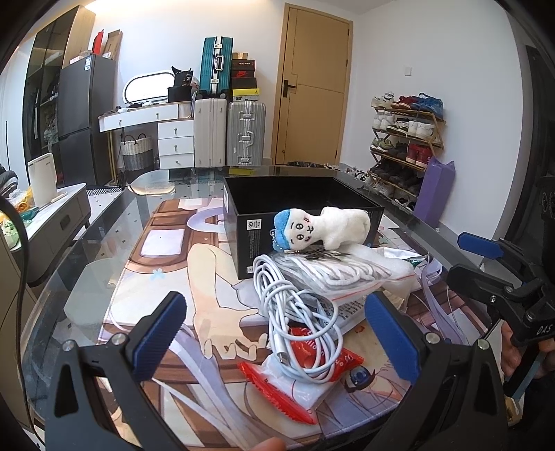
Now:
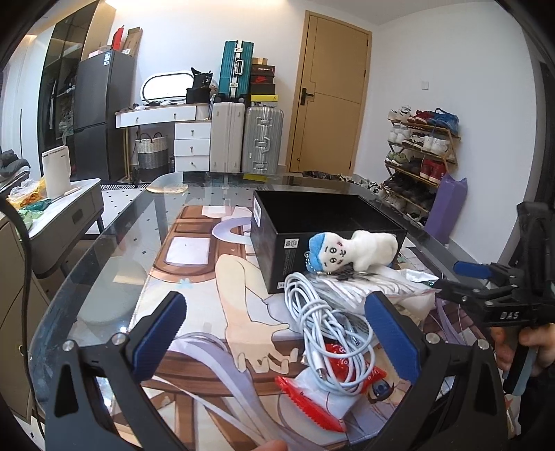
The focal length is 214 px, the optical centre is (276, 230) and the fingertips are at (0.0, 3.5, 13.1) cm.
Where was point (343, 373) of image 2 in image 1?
[311, 358]
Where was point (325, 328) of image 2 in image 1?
[291, 310]
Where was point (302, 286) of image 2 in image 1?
[267, 267]
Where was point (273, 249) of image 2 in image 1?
[237, 232]
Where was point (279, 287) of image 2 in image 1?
[249, 272]
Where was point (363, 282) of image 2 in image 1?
[333, 262]
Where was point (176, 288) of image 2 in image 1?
[150, 279]
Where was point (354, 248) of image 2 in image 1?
[323, 225]
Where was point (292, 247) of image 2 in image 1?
[256, 228]
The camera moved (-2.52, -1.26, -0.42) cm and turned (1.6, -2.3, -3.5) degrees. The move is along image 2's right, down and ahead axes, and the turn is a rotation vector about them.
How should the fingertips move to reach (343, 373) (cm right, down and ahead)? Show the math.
Match in image 1: (311, 358)
Lens distortion: too large to triangulate
Depth ≈ 11.9 cm
Right of the camera ≈ 4.6 cm
Down from the camera ≈ 9.9 cm
Offset = (right, down, depth) − fingertips = (4.6, 9.9, 11.9) − (0.0, 3.5, 13.1) = (4.6, 6.4, -1.2) cm
Between the fingers? no
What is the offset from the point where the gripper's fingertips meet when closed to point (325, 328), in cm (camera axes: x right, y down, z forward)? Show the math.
Match in image 1: (291, 310)
Lens distortion: too large to triangulate
Depth ≈ 15.4 cm
Right of the camera ≈ 3.9 cm
Down from the camera ≈ 7.8 cm
Offset = (right, down, depth) − fingertips = (3.9, 7.8, 15.4) − (0.0, 3.5, 13.1) = (3.9, 4.3, 2.3) cm
Between the fingers? no
